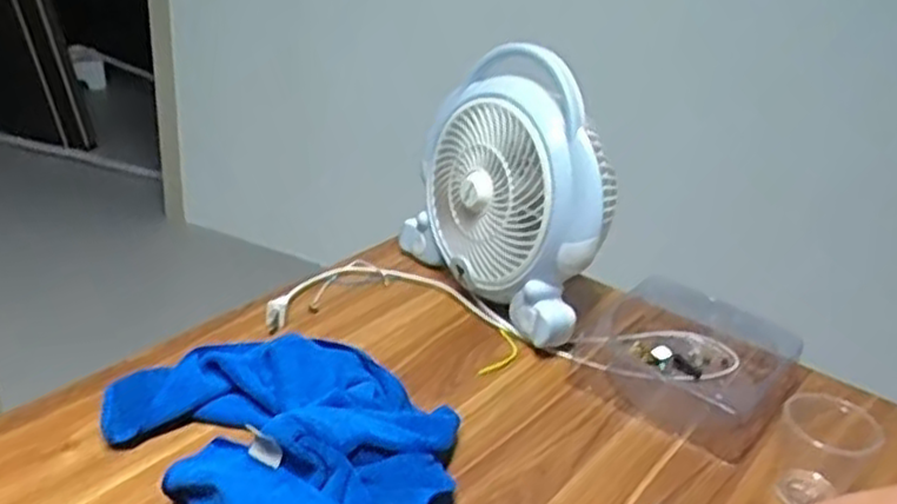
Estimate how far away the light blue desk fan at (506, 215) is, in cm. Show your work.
Endpoints: (560, 57), (477, 296)
True size: about 26.4 cm
Size in the image = sqrt((560 - 477)^2 + (296 - 57)^2) = 253 px
Focal length: about 800 px
Distance from the camera = focal length * true size / size in the image = 800 * 26.4 / 253 = 83.5 cm
